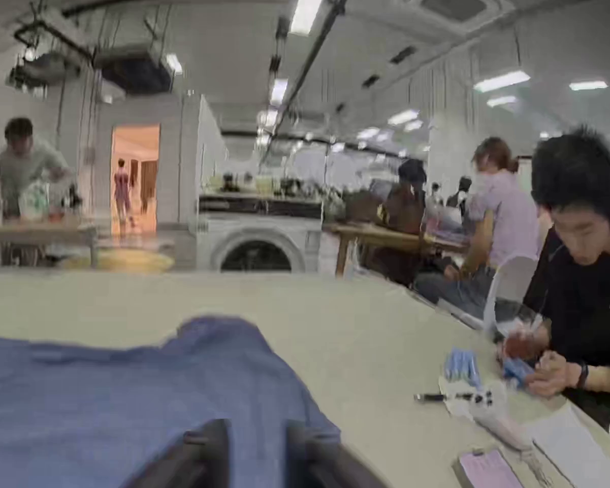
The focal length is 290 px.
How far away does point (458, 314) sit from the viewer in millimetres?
1226

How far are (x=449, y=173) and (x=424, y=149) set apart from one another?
51.14 inches

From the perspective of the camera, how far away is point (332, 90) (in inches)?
309.44

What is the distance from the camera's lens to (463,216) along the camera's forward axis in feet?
6.054

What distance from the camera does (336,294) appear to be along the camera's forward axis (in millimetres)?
888

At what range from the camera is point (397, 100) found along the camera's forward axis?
23.871 feet

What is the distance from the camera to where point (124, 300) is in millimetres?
633

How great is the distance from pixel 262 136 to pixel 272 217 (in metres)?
7.002

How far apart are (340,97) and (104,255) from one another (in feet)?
26.575

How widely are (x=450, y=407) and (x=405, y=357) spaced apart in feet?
0.527

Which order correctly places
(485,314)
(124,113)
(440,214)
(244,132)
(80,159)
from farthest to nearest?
(244,132)
(124,113)
(80,159)
(440,214)
(485,314)

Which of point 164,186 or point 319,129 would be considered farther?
point 319,129

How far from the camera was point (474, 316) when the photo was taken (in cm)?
115.8

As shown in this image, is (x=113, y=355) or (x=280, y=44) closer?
(x=113, y=355)

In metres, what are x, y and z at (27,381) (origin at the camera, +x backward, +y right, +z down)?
(-0.244, -0.393, 0.180)

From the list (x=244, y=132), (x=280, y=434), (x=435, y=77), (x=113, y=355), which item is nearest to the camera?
(x=280, y=434)

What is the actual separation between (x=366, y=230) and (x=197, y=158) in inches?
216.48

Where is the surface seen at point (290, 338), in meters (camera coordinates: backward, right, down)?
(-0.549, -0.026, 0.186)

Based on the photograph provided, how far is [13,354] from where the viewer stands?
0.944 ft

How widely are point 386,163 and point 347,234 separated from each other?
25.761 feet

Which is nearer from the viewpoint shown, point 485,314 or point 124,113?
point 485,314

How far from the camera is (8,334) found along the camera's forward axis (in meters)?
0.344

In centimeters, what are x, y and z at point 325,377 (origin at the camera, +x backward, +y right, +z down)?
(-42.4, 3.8, 20.8)
